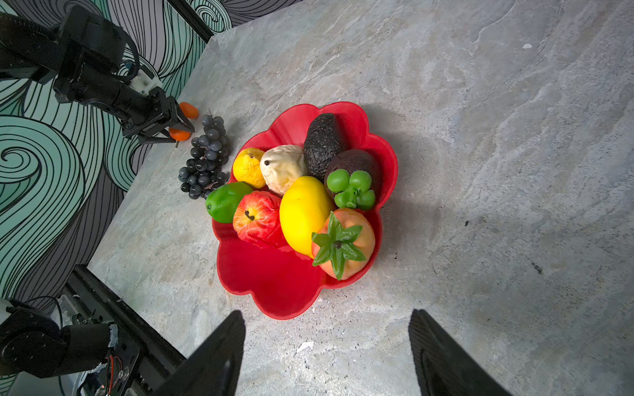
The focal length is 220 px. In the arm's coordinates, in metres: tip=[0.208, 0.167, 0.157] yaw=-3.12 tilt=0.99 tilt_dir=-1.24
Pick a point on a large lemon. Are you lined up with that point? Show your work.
Large lemon: at (307, 205)
Where the gripper would land, going straight down: (389, 319)
Error right in the image ≈ -0.065 m
Error up in the image ≈ 0.101 m
Image right, in the arm's axes = (cos(yaw), sin(yaw)) = (cos(-3.12), sin(-3.12)) = (-1.000, -0.022)
Image up, in the arm's axes = (-sin(yaw), cos(yaw)) = (0.022, -1.000)
Move = error right · image right + error up · image up = -0.065 · (-1.000, -0.022) + 0.101 · (0.022, -1.000) = (0.067, -0.100) m
New position = tip + move = (0.208, 0.167) + (0.067, -0.100) = (0.275, 0.067) m
Distance to move = √(0.067² + (-0.100)²) = 0.120 m
Lined up (within 0.02 m)? 0.120 ≥ 0.02, so no
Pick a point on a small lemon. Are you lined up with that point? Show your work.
Small lemon: at (247, 172)
Where the gripper would land, going straight down: (389, 319)
Error right in the image ≈ -0.160 m
Error up in the image ≈ 0.163 m
Image right, in the arm's axes = (cos(yaw), sin(yaw)) = (cos(-3.12), sin(-3.12)) = (-1.000, -0.022)
Image up, in the arm's axes = (-sin(yaw), cos(yaw)) = (0.022, -1.000)
Move = error right · image right + error up · image up = -0.160 · (-1.000, -0.022) + 0.163 · (0.022, -1.000) = (0.164, -0.159) m
New position = tip + move = (0.208, 0.167) + (0.164, -0.159) = (0.372, 0.008) m
Distance to move = √(0.164² + (-0.159)²) = 0.228 m
Lined up (within 0.02 m)? 0.228 ≥ 0.02, so no
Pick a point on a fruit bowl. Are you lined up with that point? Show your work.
Fruit bowl: at (274, 274)
Where the gripper would land, going straight down: (389, 319)
Error right in the image ≈ -0.131 m
Error up in the image ≈ 0.043 m
Image right, in the arm's axes = (cos(yaw), sin(yaw)) = (cos(-3.12), sin(-3.12)) = (-1.000, -0.022)
Image up, in the arm's axes = (-sin(yaw), cos(yaw)) = (0.022, -1.000)
Move = error right · image right + error up · image up = -0.131 · (-1.000, -0.022) + 0.043 · (0.022, -1.000) = (0.132, -0.040) m
New position = tip + move = (0.208, 0.167) + (0.132, -0.040) = (0.340, 0.127) m
Distance to move = √(0.132² + (-0.040)²) = 0.138 m
Lined up (within 0.02 m)? 0.138 ≥ 0.02, so no
